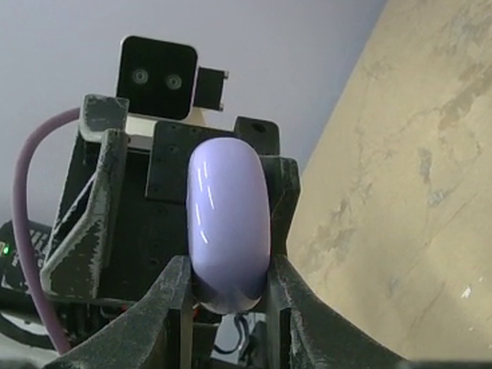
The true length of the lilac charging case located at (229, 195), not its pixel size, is 4.6 cm.
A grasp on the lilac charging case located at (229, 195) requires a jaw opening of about 2.0 cm.
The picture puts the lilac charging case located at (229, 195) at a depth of 13.1 cm.
